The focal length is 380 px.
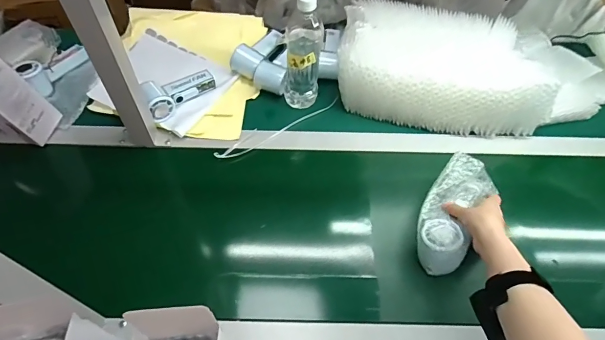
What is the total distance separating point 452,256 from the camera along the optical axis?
53.3 cm

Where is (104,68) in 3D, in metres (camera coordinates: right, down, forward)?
(-0.284, -0.146, 0.527)

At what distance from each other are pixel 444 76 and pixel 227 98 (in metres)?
0.444

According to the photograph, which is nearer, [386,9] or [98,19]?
[98,19]

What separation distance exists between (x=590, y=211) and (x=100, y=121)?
1066mm

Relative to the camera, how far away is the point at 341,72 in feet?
2.293

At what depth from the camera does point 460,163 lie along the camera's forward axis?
0.622 metres

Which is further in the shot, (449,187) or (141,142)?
(141,142)

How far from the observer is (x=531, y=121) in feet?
2.319

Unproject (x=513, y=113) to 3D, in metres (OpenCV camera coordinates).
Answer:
(0.372, -0.100, 0.685)

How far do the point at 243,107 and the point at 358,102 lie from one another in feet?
0.736

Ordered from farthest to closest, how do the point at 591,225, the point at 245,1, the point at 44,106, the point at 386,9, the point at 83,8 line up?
the point at 245,1 → the point at 591,225 → the point at 386,9 → the point at 44,106 → the point at 83,8

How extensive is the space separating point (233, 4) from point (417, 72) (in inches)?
46.65

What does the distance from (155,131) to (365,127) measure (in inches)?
15.88

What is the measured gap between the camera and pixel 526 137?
0.733m

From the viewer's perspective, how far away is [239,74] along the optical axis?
77.5cm

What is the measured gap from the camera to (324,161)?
101.8 centimetres

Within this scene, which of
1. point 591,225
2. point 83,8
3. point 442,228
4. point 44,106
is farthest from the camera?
point 591,225

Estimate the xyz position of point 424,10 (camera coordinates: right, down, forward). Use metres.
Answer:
(0.239, -0.313, 0.755)

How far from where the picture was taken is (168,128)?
26.95 inches

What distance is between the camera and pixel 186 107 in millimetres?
716

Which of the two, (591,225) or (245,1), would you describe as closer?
(591,225)

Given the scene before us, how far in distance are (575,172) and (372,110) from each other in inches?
20.66
